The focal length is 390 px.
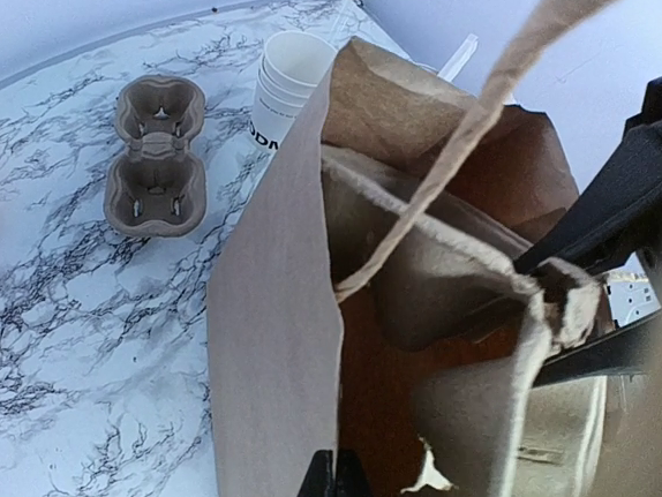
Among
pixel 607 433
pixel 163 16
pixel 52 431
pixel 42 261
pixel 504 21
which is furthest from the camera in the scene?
pixel 504 21

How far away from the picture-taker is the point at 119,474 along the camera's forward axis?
11.42 inches

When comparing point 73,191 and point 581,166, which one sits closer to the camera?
point 73,191

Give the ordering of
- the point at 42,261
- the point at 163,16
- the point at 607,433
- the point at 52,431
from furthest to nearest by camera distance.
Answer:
the point at 163,16, the point at 42,261, the point at 52,431, the point at 607,433

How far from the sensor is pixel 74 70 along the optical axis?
1.400 ft

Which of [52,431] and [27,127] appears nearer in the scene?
[52,431]

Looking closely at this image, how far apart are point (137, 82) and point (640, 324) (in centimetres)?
50.0

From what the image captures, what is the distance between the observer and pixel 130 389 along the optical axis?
327mm

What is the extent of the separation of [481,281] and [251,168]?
0.412 meters

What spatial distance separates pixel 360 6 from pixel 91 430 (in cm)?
87.8

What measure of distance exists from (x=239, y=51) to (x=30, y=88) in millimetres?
316

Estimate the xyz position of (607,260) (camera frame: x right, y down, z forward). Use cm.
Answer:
(10.0, 0.3, 11.7)

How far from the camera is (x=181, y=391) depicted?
34.5 centimetres

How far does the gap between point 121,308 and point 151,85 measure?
10.39 inches

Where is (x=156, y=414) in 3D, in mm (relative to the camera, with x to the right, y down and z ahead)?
(-169, 159, 327)

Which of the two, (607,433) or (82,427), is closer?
(607,433)

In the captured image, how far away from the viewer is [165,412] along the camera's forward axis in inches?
13.04

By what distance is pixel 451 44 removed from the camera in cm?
68.2

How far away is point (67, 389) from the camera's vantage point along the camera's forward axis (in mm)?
302

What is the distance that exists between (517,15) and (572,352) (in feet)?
2.263

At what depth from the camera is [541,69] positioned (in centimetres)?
57.0

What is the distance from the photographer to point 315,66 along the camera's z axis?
385mm

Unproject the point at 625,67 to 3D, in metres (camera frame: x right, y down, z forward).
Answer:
(0.470, -0.295, 0.455)
